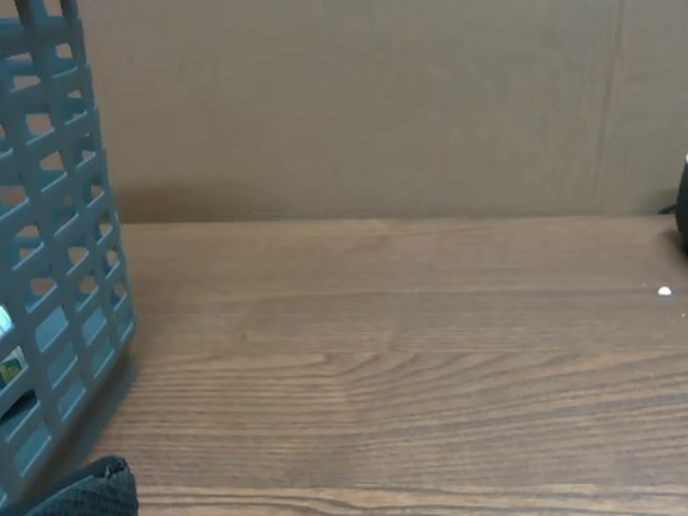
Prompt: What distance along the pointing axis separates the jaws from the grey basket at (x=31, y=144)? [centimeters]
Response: around 19.1 cm

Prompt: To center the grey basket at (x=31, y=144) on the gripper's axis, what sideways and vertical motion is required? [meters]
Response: left 0.183 m and up 0.024 m

